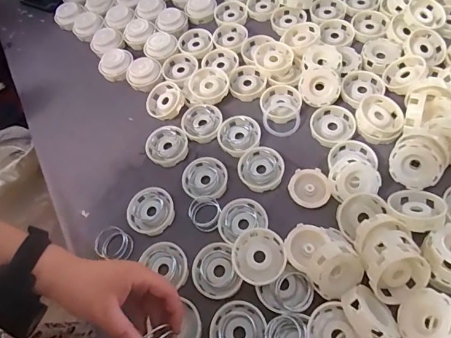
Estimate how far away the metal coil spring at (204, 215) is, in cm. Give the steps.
Edge pixels: (204, 197), (204, 232)
Physical size ≈ 4.6 cm
Size in pixels = 232 - 197 = 35 px
Focal length ≈ 370 px
Distance from the camera = focal length × physical size / size in pixels = 370 × 4.6 / 35 = 48.6 cm
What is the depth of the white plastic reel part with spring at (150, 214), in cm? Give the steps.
Edge pixels: (150, 187), (150, 236)
Physical size ≈ 6.6 cm
Size in pixels = 236 - 187 = 49 px
Distance from the camera = focal length × physical size / size in pixels = 370 × 6.6 / 49 = 49.8 cm
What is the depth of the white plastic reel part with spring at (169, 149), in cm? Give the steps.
Edge pixels: (145, 146), (188, 146)
Physical size ≈ 6.4 cm
Size in pixels = 188 - 145 = 43 px
Distance from the camera = focal length × physical size / size in pixels = 370 × 6.4 / 43 = 55.1 cm
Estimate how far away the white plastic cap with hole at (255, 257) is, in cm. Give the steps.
Edge pixels: (259, 228), (259, 286)
Physical size ≈ 6.8 cm
Size in pixels = 286 - 228 = 58 px
Distance from the camera = focal length × physical size / size in pixels = 370 × 6.8 / 58 = 43.4 cm
